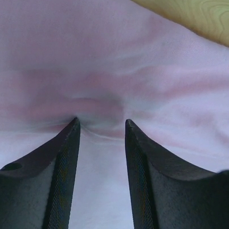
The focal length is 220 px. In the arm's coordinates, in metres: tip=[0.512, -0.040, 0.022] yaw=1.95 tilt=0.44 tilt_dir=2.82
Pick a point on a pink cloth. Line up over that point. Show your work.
Pink cloth: pixel (89, 41)
Spot straight below the gripper: (98, 117)
Gap right in the picture: about -0.006 m
Gap up in the picture: about 0.056 m
Picture right, in the arm's axes = (cos(yaw), sin(yaw)) = (cos(1.95), sin(1.95)) = (-0.370, 0.929)
Picture up, in the arm's axes = (-sin(yaw), cos(yaw)) = (-0.929, -0.370)
Move = gap right * picture right + gap up * picture up = -0.006 * (-0.370, 0.929) + 0.056 * (-0.929, -0.370) = (-0.050, -0.026) m
Target = tip + move = (0.512, -0.040) + (-0.050, -0.026) = (0.462, -0.066) m
Distance to move = sqrt((-0.050)^2 + (-0.026)^2) = 0.056 m
Lined up before the move (within 0.02 m)? 0.056 >= 0.02, so no
